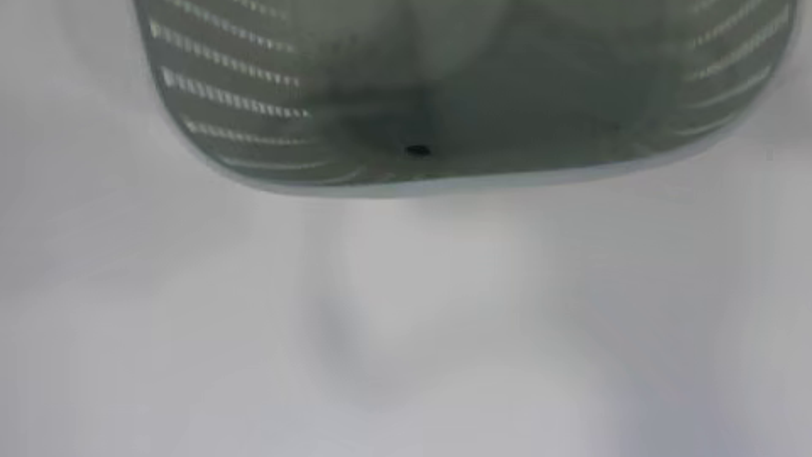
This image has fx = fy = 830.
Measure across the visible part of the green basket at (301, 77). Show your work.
True size ≈ 13.9 cm
Edge pixels: (156, 78), (770, 78)
Size in the image = 770 - 156 = 614 px
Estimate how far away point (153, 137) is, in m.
0.29
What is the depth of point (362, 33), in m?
0.28
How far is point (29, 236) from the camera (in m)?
0.30
